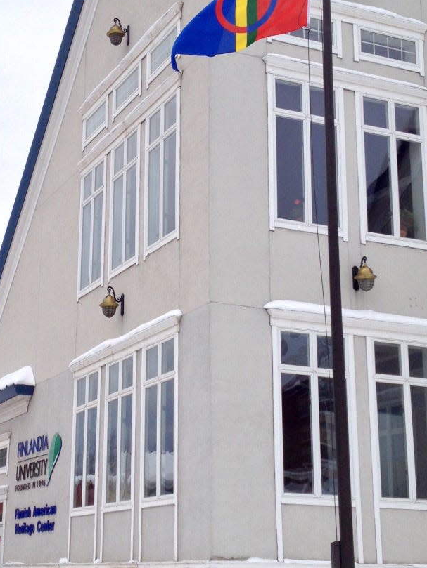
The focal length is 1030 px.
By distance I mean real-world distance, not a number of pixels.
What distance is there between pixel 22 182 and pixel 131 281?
718 cm

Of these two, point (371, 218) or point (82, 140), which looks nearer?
point (371, 218)

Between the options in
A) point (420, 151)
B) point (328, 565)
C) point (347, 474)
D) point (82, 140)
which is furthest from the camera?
point (82, 140)

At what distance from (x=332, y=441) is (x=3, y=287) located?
11663mm

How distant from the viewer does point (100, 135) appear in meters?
18.4

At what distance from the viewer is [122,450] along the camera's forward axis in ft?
51.3

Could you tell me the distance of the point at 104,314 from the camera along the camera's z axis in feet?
54.4

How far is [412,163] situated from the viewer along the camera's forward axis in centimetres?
1549

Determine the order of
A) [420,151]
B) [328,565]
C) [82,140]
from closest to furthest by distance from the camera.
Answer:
[328,565], [420,151], [82,140]

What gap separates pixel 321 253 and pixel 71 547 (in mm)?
6707

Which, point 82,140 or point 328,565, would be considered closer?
point 328,565

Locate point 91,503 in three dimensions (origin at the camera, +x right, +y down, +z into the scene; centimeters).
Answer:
(-195, 351, 1654)

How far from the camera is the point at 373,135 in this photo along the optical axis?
50.2ft

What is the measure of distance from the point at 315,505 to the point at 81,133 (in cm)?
931

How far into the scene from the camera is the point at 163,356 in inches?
571

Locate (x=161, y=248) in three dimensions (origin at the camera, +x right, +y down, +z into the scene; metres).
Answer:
(-0.76, -0.51, 15.10)

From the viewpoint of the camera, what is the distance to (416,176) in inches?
607

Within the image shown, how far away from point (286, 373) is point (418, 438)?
7.02 feet

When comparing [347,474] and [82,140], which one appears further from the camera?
[82,140]

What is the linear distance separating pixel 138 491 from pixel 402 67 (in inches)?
294

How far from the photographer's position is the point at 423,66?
1590 cm

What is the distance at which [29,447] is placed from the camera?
65.4 ft

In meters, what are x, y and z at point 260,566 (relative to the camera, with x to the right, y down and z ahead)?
(0.57, 3.42, 12.61)
